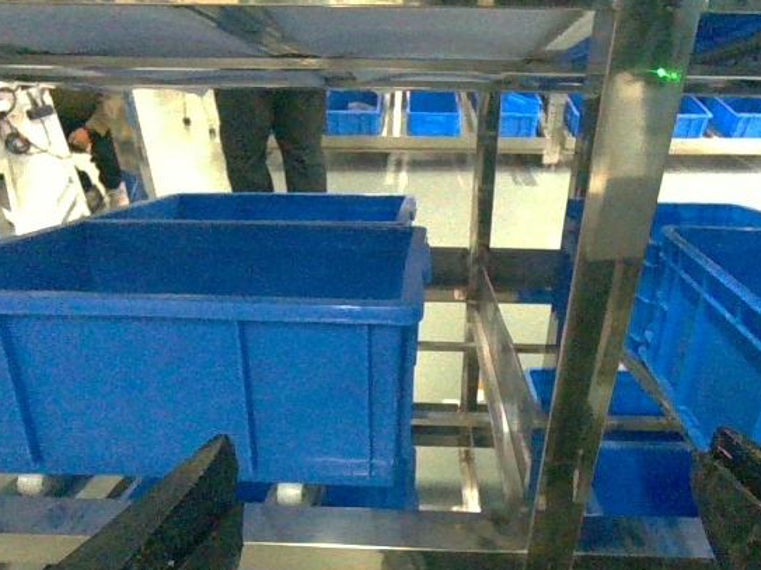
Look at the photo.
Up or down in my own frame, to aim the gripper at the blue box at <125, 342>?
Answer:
Down
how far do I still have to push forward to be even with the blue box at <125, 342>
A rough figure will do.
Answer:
About 29 cm
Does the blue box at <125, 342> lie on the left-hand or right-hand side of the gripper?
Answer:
Left
